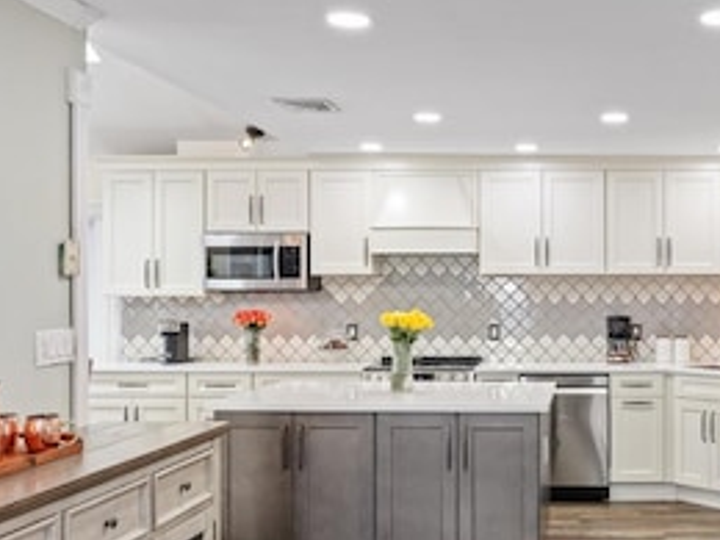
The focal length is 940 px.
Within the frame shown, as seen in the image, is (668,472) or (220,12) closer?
(220,12)

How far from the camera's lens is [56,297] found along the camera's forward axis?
3.51m

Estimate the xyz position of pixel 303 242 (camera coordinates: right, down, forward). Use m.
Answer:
(-0.36, -0.19, 6.92)

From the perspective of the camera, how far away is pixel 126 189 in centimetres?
719

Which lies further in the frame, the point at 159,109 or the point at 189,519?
the point at 159,109

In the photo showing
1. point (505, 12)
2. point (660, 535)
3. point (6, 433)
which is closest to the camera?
point (6, 433)

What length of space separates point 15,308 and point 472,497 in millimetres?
2121

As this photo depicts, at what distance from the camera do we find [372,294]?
7.13 meters

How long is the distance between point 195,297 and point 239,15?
13.1 feet

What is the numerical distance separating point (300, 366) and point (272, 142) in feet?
5.16

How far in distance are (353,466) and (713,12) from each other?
102 inches

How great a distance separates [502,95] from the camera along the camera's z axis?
4709mm

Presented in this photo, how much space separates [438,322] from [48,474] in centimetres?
462

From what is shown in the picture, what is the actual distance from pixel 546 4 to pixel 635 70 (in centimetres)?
101

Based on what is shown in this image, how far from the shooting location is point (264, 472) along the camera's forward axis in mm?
4608

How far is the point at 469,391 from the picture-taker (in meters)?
4.86

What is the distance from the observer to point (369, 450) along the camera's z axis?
4.48 meters

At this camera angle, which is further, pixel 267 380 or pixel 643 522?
pixel 267 380

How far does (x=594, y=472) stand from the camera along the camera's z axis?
20.4 feet

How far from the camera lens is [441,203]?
6761mm

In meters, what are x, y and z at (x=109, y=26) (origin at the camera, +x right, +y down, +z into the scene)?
(-0.89, -0.90, 3.83)

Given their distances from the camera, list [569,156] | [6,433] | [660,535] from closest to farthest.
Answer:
1. [6,433]
2. [660,535]
3. [569,156]

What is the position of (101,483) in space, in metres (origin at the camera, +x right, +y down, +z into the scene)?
(-0.66, 0.57, 2.68)
